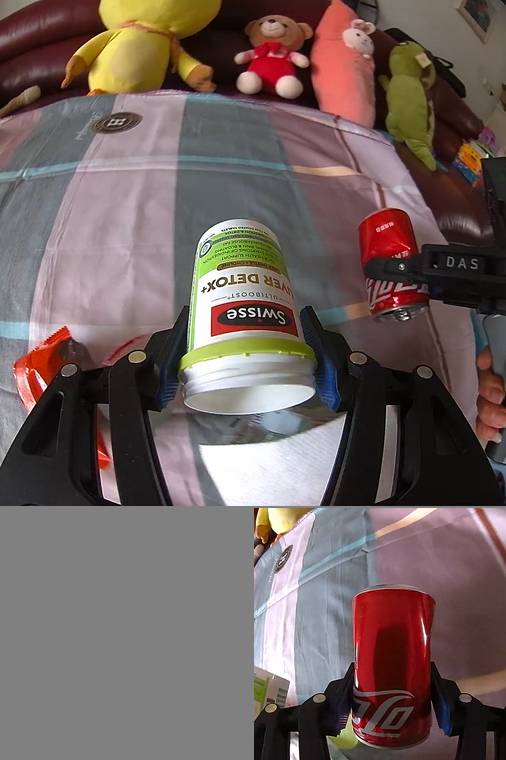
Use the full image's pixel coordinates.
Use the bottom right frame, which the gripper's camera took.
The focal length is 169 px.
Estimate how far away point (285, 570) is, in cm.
30.4
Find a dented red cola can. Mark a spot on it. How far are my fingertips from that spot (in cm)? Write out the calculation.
Where the fingertips would meet: at (394, 671), depth ≈ 12.9 cm
Dented red cola can: at (394, 662), depth ≈ 8.1 cm
Forward = object depth - fingertip depth = 8.1 - 12.9 = -4.8 cm
Right of the fingertips ≈ 0.0 cm
Down from the fingertips ≈ -1.8 cm
Total distance = √(forward² + right² + down²) = √((-4.8)² + 0.0² + (-1.8)²) = 5.1 cm
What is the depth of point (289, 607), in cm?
25.5
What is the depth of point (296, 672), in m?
0.212
